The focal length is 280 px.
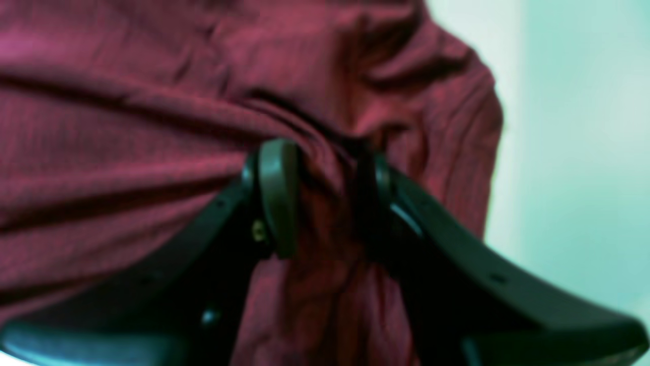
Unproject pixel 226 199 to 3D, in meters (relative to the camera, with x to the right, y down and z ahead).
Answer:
(-0.030, 0.005, 0.083)

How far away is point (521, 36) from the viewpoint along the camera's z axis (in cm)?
11.5

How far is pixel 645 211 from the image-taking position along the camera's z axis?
10.8 centimetres

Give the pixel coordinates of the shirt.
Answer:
(153, 102)

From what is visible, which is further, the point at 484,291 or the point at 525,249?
the point at 525,249

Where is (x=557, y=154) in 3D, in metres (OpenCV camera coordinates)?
(0.093, -0.012, 0.111)

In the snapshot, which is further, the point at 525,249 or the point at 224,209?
the point at 525,249

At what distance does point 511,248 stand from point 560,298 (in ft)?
0.218

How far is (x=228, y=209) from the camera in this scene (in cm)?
7.8

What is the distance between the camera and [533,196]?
11.0cm

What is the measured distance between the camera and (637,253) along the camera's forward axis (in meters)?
0.107

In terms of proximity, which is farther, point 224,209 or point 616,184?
point 616,184

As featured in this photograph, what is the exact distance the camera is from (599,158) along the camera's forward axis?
110 millimetres

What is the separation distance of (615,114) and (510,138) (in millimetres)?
45

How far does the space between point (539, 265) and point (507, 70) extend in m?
0.079

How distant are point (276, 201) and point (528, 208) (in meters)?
0.098

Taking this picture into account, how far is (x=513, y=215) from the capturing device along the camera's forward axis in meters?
0.109

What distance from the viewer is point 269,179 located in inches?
3.33
